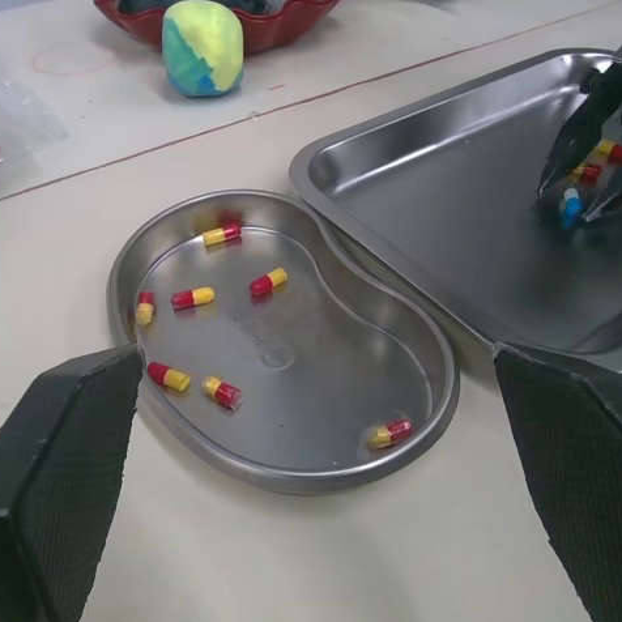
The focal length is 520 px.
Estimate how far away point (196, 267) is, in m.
0.272
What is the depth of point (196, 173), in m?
0.331
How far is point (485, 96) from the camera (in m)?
0.361
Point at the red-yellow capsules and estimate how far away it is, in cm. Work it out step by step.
Pixel: (192, 299)
Edges: (171, 302), (213, 294)
Span in pixels = √((213 − 171)² + (302 − 294)²) = 43 px
Physical span ≈ 2.1 cm
Depth = focal length × physical span ÷ span in pixels = 520 × 2.1 ÷ 43 = 25.4 cm
